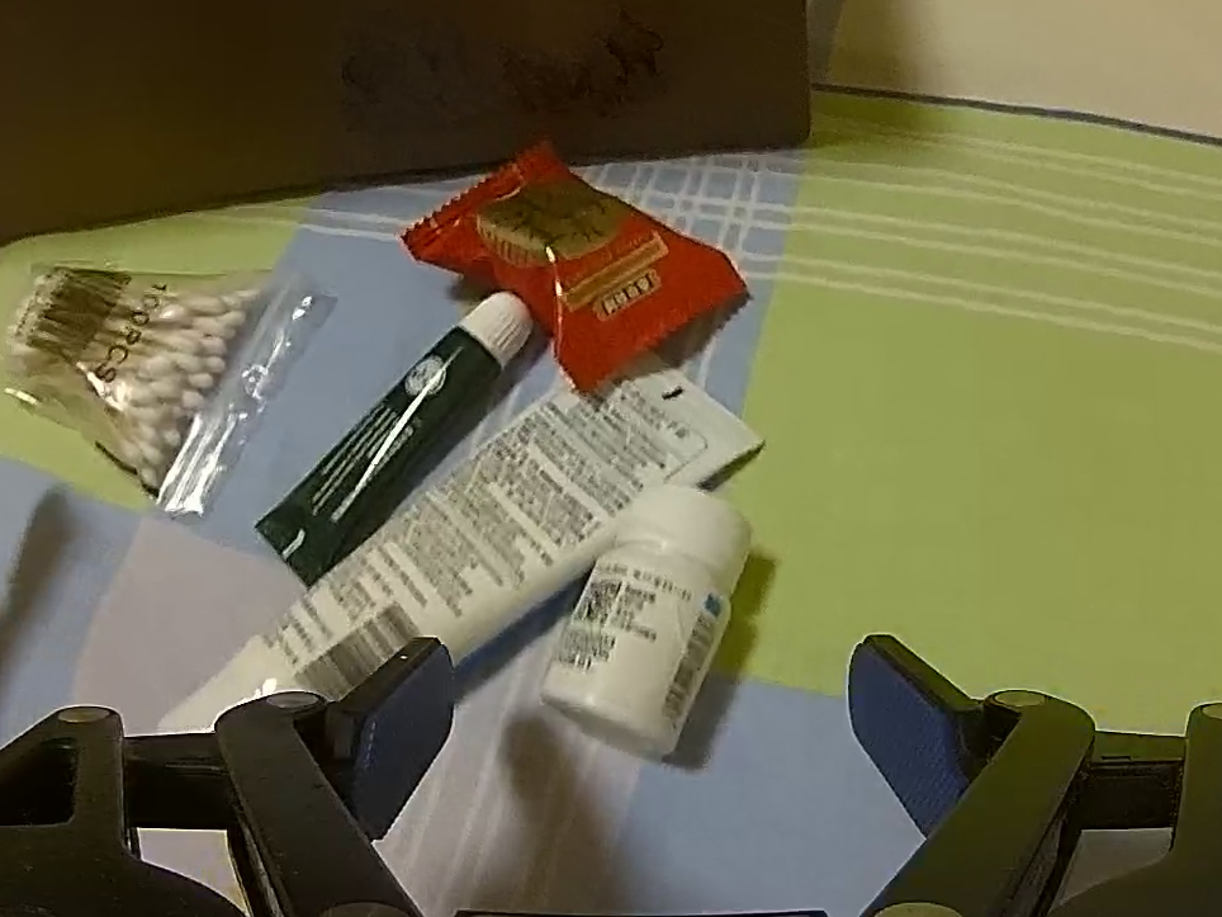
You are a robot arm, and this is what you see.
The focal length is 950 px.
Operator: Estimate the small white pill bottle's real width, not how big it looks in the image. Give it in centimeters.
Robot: Roughly 3 cm.
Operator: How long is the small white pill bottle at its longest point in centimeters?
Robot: Roughly 5 cm.
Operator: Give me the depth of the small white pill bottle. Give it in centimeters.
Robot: Roughly 16 cm.
